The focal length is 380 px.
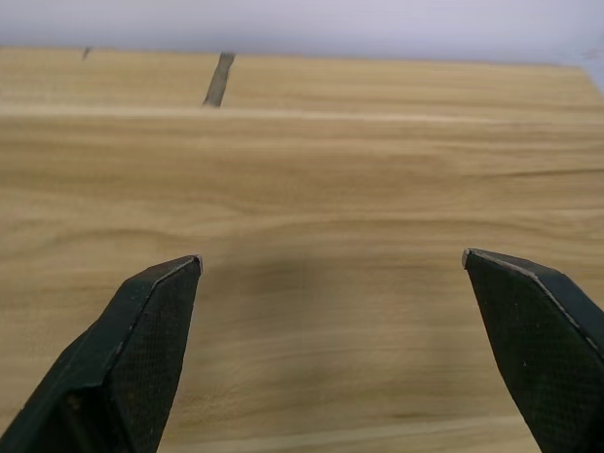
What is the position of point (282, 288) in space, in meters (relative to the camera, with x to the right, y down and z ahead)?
(-0.006, 0.020, 0.123)

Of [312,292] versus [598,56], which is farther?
[598,56]

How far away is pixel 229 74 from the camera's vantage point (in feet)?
0.579

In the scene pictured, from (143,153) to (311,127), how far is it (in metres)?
0.069

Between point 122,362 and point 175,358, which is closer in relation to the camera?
point 122,362

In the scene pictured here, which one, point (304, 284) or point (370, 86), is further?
point (370, 86)

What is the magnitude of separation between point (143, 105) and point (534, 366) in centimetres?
16.2

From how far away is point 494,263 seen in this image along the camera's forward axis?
0.089m

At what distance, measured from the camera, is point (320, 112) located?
0.549 ft

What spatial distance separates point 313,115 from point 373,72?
1.86 inches

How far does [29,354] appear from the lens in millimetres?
106

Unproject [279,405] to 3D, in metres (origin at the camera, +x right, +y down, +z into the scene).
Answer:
(-0.006, 0.050, 0.104)

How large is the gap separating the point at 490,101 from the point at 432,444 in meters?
0.158

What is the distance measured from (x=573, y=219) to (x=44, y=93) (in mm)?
225

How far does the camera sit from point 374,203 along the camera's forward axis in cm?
14.7

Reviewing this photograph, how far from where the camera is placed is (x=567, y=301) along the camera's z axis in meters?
0.068

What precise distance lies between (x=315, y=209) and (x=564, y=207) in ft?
0.337

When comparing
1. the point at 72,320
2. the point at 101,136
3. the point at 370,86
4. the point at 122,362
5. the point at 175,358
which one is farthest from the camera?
the point at 370,86

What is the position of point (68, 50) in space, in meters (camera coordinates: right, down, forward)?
(-0.109, -0.082, 0.175)

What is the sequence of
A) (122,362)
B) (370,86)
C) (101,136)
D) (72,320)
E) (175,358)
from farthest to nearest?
(370,86), (101,136), (72,320), (175,358), (122,362)

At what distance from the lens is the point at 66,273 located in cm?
12.0

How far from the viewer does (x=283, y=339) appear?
4.48 inches

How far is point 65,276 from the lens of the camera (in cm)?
12.0
